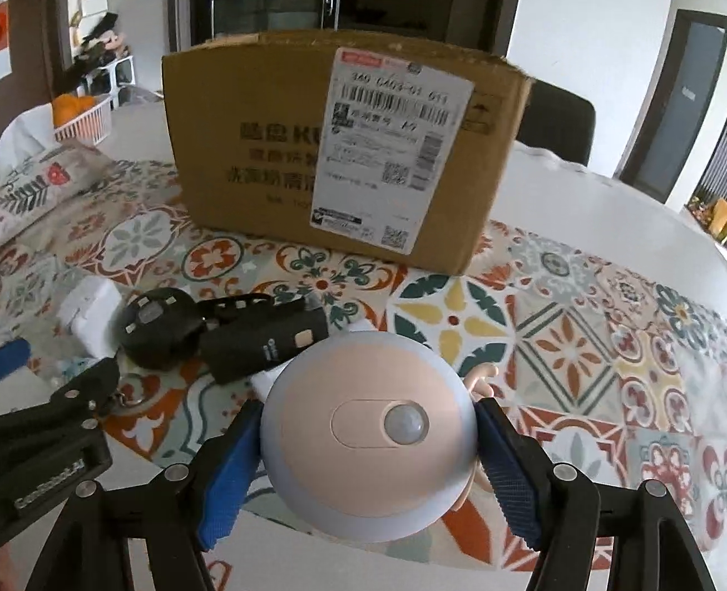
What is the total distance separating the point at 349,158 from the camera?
198mm

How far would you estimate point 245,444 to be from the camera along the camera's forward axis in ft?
0.300

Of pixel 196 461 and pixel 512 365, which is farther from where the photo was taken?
pixel 512 365

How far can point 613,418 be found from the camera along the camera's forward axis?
0.177 metres

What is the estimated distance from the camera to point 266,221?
0.251 m

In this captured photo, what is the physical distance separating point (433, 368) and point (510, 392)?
4.57 inches

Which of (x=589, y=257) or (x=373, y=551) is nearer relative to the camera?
(x=373, y=551)

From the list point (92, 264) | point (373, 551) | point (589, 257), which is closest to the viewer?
point (373, 551)

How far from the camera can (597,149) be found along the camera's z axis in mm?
1128

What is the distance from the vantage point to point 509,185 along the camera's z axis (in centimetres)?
38.3

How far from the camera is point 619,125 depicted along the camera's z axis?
100.9 cm

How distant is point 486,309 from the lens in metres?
0.236

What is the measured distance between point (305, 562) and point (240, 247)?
0.226 m

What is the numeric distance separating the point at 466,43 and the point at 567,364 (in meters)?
1.539

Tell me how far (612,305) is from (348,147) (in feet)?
0.858

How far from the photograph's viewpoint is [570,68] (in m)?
0.933

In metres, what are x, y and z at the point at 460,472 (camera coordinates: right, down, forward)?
(0.030, 0.054, 0.092)

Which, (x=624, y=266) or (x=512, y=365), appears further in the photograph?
(x=624, y=266)

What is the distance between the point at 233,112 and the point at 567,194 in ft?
1.376

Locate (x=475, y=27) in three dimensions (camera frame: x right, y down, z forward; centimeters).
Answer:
(47.3, -117.4, 109.4)

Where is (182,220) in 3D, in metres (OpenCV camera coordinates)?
(-0.170, -0.072, 0.285)

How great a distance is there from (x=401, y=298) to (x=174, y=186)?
284 mm

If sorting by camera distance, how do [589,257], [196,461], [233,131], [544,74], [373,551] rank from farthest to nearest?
1. [544,74]
2. [589,257]
3. [233,131]
4. [373,551]
5. [196,461]
